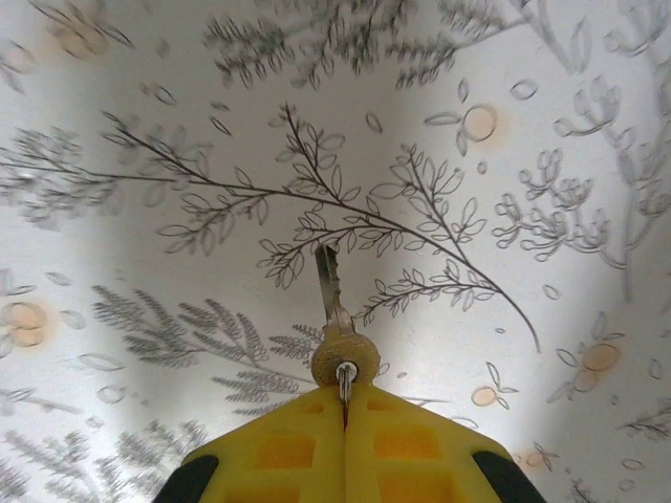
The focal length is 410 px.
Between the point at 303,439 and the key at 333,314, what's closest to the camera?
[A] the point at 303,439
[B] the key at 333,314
[A] the point at 303,439

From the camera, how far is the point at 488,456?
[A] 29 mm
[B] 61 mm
[B] 61 mm

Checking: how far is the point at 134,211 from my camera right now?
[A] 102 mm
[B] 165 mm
[A] 102 mm

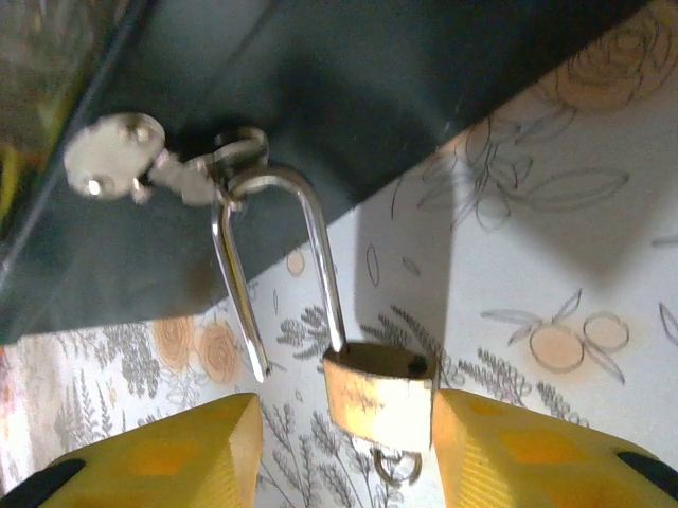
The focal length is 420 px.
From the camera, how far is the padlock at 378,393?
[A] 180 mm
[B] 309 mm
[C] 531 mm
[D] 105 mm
[D] 105 mm

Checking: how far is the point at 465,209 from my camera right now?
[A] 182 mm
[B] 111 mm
[B] 111 mm

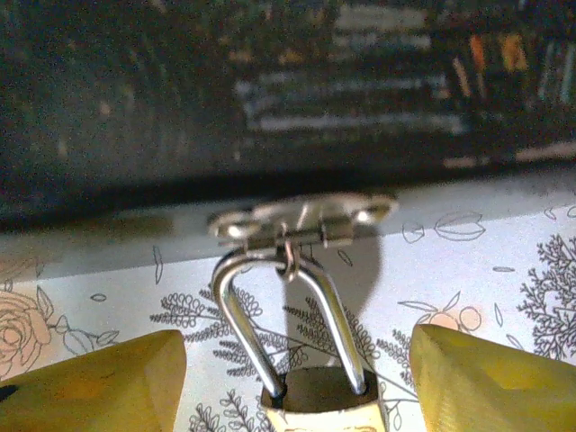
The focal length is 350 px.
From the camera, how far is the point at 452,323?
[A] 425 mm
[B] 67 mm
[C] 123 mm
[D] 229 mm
[C] 123 mm

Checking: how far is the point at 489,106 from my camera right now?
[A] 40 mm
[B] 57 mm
[A] 40 mm

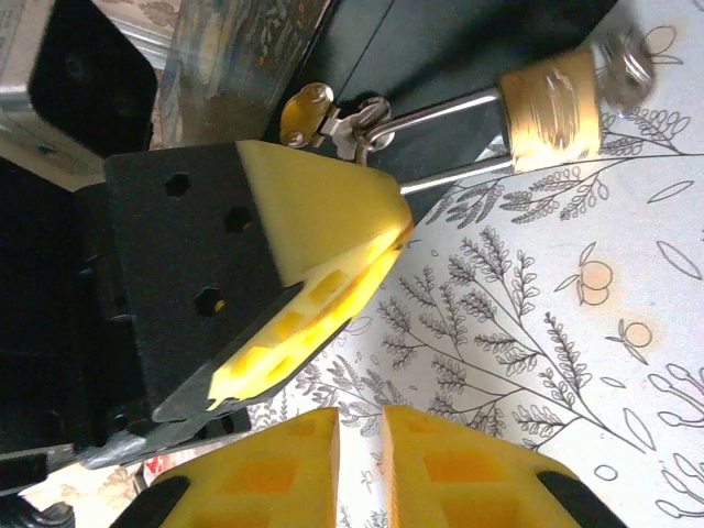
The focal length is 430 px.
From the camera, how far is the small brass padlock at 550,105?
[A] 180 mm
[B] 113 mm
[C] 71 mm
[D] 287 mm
[B] 113 mm

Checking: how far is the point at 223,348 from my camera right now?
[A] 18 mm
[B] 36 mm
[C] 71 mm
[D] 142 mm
[C] 71 mm

